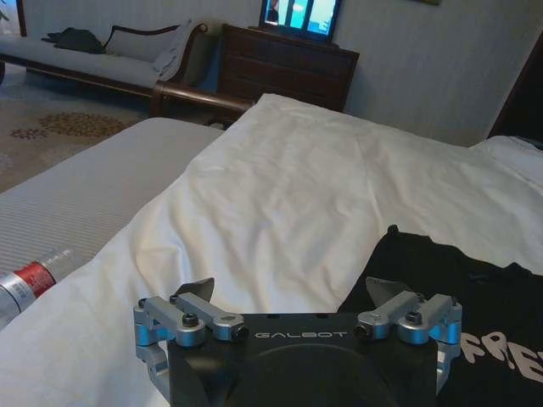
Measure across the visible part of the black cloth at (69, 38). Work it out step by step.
True size ~ 52.0 cm
Edge pixels: (47, 35), (100, 43)
Size in pixels = sqrt((100 - 47)**2 + (43 - 35)**2) = 54 px
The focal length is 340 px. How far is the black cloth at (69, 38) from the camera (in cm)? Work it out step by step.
Distance = focal length * true size / size in pixels = 340 * 52.0 / 54 = 327.4 cm
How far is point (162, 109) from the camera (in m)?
1.58
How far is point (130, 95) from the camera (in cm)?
330.7
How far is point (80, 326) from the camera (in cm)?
30.4
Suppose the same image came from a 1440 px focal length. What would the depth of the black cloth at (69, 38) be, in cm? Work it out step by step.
Distance = focal length * true size / size in pixels = 1440 * 52.0 / 54 = 1386.7 cm
